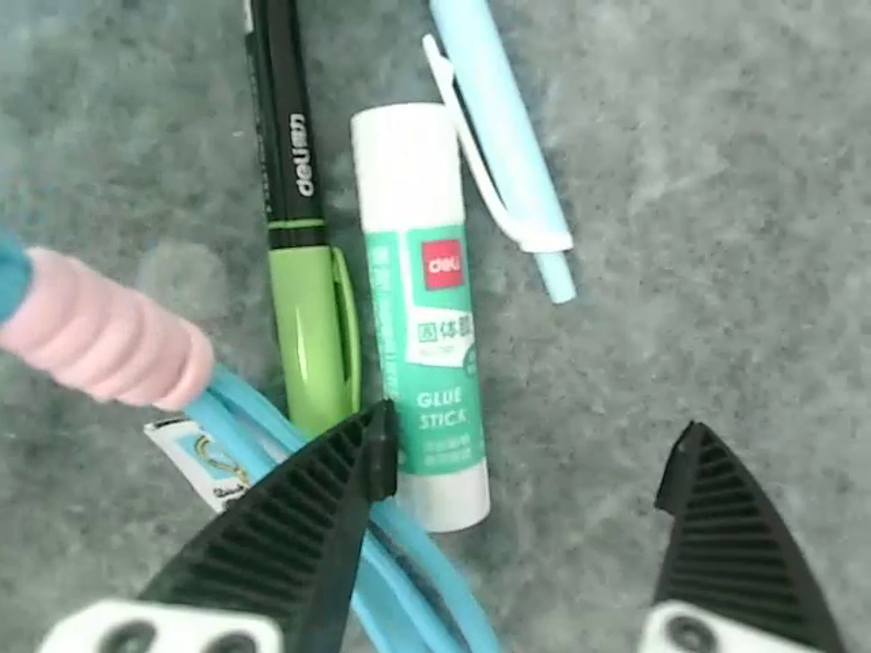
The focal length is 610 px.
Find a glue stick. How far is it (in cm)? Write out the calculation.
Pixel: (419, 313)
Edges: (402, 104), (443, 532)
Size in the image = √((443 − 402)² + (532 − 104)²) = 430 px
Real size ≈ 8.7 cm
Distance = focal length × real size / size in the image = 610 × 8.7 / 430 = 12.3 cm
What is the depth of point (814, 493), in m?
0.14
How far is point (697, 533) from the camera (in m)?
0.09
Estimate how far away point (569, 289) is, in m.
0.13
